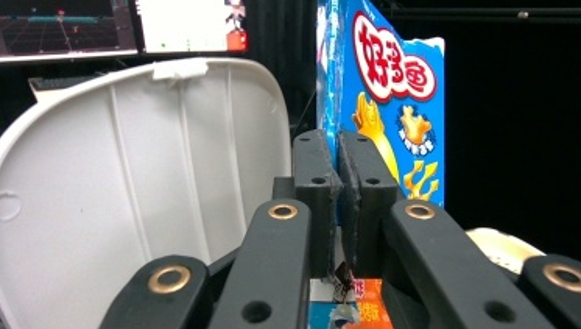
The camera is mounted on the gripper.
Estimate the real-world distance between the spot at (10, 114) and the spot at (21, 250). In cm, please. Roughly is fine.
187 cm
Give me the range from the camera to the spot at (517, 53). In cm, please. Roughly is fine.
96 cm
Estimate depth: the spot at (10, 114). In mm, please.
1549 mm
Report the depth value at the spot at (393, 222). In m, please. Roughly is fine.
0.07 m
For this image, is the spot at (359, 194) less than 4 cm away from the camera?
no
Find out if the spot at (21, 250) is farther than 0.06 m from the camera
yes
